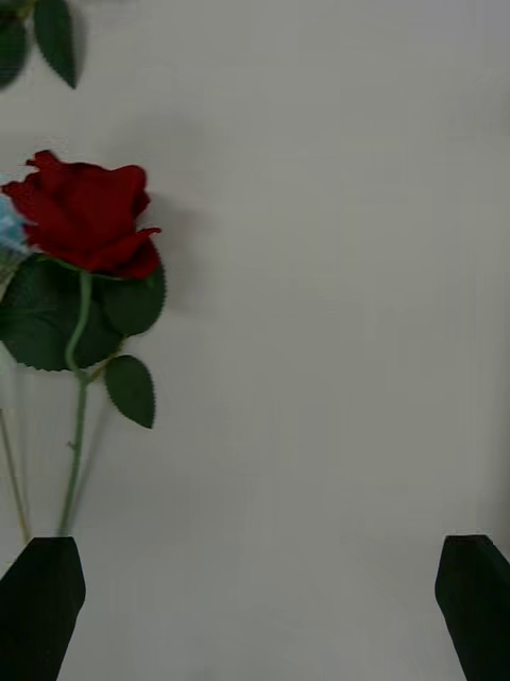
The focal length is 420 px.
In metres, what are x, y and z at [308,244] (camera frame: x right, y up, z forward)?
(0.038, 0.064, 0.272)

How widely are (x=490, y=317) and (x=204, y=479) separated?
226mm

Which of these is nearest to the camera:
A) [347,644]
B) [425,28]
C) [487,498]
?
[425,28]

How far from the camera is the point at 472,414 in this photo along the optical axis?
0.877 ft

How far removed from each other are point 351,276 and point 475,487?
162mm

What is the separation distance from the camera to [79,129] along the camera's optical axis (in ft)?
0.96

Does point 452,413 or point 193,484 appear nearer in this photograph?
point 452,413

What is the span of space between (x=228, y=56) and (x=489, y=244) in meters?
0.20

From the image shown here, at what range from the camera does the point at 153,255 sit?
27.9cm

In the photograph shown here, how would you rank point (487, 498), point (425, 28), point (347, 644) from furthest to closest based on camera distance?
1. point (347, 644)
2. point (487, 498)
3. point (425, 28)

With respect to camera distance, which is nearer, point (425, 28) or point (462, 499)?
point (425, 28)

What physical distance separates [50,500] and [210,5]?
0.38 m

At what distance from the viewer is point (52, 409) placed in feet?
1.09

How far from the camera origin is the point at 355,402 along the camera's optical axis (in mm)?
282

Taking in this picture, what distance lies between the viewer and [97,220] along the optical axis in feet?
0.76

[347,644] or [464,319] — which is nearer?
[464,319]

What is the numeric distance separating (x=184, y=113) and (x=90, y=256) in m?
0.12

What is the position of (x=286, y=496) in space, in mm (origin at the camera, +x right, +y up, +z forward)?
(27, -112, 303)

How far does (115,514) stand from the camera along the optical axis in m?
0.34

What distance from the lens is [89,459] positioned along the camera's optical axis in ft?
1.09

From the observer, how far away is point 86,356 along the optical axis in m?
0.30

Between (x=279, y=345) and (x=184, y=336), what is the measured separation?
0.07 metres

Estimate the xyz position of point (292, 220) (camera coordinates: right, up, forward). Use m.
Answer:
(0.028, 0.079, 0.272)
